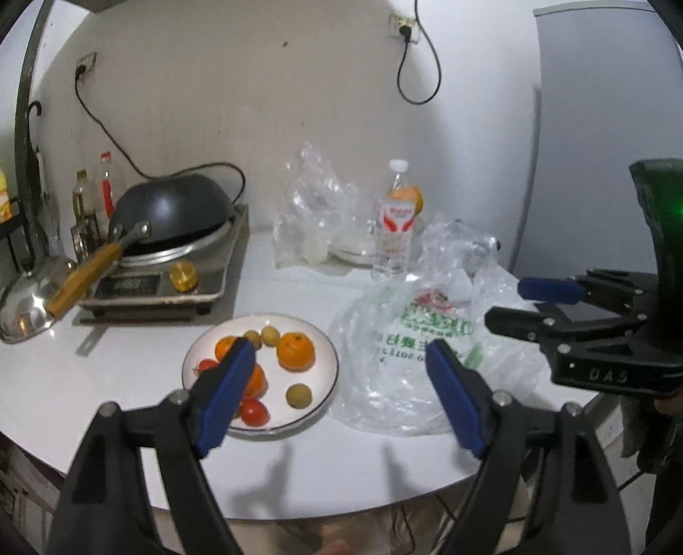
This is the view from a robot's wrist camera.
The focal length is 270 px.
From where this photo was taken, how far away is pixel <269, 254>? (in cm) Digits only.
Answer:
60.5
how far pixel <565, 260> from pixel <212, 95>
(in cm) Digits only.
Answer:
101.5
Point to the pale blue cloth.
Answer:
no pale blue cloth visible
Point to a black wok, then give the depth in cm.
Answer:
<171, 211>, 41.6 cm
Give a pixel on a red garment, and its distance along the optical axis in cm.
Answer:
not visible
